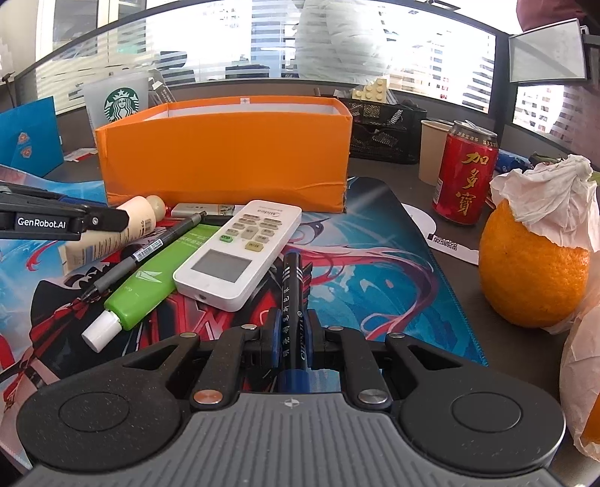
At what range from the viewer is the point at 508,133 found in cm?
43.8

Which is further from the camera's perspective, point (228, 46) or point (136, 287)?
point (228, 46)

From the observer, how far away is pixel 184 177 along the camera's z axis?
275 millimetres

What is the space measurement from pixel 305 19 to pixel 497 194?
0.51 metres

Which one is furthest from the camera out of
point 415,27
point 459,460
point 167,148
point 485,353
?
point 415,27

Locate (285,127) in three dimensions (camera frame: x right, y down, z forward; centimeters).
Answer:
(-0.4, -11.2, 24.2)

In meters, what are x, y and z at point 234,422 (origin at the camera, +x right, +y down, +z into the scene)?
(-0.011, 0.035, 0.048)

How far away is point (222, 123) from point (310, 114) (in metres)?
0.08

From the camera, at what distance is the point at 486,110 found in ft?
1.52

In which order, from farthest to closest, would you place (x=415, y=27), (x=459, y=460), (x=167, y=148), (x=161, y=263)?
(x=415, y=27) > (x=167, y=148) > (x=161, y=263) > (x=459, y=460)

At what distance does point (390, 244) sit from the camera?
0.25m

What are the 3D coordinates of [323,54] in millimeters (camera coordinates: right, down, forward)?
(70, -397, 471)

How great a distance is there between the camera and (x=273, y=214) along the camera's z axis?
0.838ft

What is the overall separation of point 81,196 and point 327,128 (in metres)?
0.37

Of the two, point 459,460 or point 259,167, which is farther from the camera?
point 259,167

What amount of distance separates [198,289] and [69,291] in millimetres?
131

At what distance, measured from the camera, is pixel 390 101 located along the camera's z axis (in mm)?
487

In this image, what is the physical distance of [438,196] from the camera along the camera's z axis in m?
0.29

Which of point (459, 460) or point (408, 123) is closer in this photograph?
point (459, 460)

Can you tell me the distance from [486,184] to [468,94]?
384 millimetres

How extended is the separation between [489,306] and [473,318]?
2.4 centimetres

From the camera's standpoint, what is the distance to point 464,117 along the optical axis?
1.580 feet

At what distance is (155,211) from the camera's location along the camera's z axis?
0.25 m
